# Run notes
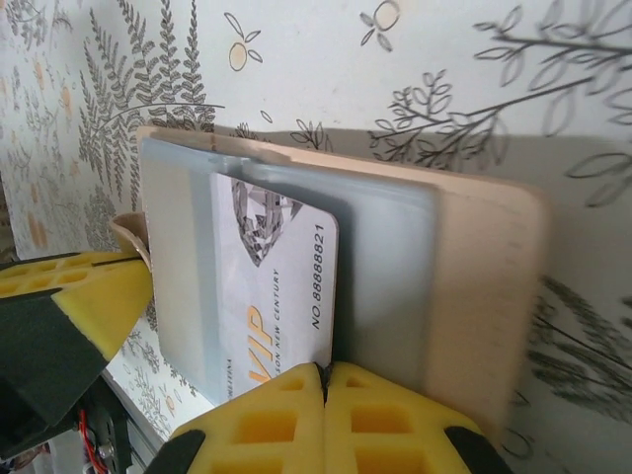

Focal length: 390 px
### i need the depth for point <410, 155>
8.0 centimetres.

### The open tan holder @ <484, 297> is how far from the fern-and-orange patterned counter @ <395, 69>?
4.9 centimetres.

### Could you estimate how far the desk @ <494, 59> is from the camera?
6.6 centimetres.

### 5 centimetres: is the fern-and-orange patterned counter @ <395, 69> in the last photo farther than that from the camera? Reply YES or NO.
YES.

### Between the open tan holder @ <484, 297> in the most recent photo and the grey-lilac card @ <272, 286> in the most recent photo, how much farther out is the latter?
3.0 centimetres.

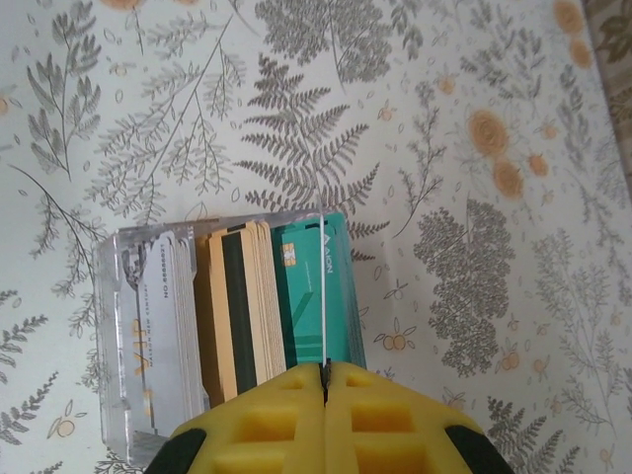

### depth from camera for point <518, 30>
35.2 centimetres.

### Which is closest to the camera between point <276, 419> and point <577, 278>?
Point <276, 419>.

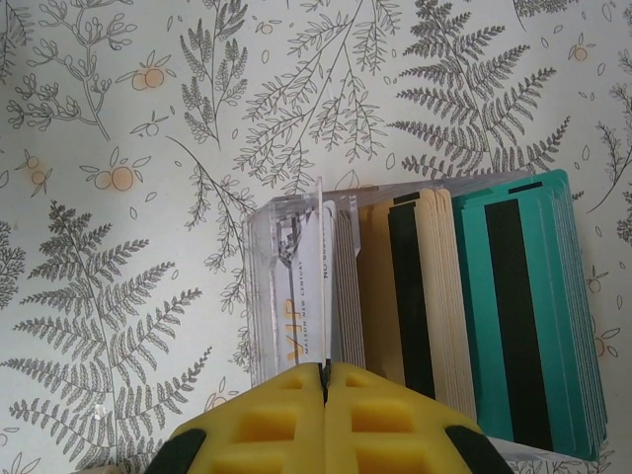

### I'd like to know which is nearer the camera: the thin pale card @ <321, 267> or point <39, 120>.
The thin pale card @ <321, 267>.

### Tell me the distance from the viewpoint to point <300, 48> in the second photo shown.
27.4 centimetres.

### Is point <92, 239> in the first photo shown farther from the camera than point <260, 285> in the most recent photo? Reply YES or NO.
YES.

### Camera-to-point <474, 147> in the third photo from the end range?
7.1 centimetres.

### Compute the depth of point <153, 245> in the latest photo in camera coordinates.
19.7 centimetres.

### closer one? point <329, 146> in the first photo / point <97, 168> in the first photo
Point <329, 146> in the first photo.

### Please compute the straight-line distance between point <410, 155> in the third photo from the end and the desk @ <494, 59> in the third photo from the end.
2.3 centimetres.

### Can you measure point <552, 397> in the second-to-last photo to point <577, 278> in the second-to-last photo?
9.9 centimetres.

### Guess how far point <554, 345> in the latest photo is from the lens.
12.7 centimetres.

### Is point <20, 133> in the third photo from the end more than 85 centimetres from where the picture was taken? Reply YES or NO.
NO.

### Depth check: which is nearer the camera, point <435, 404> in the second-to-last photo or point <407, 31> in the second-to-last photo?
Point <435, 404> in the second-to-last photo.

